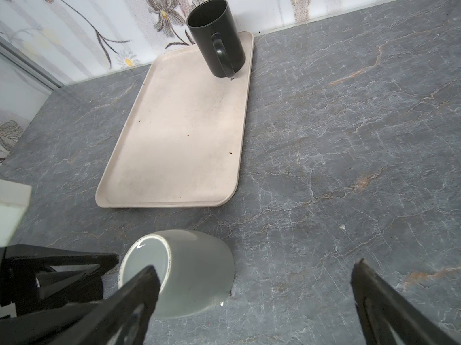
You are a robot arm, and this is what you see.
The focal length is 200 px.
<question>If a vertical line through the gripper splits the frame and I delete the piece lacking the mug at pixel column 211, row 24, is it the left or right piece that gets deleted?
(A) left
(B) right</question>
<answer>B</answer>
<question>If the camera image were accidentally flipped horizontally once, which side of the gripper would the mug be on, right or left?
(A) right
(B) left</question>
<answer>A</answer>
